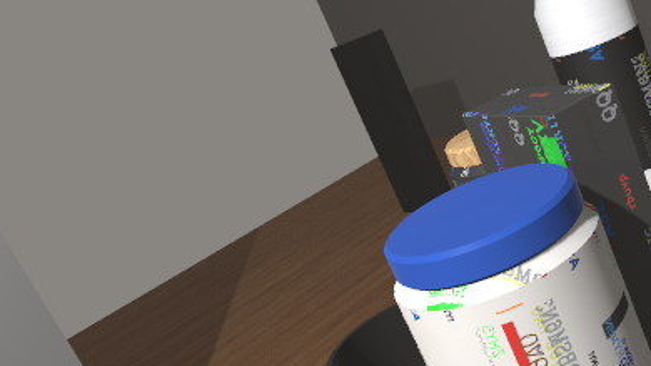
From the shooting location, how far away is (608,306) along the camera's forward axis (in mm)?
259

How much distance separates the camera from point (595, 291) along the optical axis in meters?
0.255

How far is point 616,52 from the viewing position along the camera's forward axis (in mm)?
528

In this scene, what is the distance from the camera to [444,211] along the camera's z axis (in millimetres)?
300
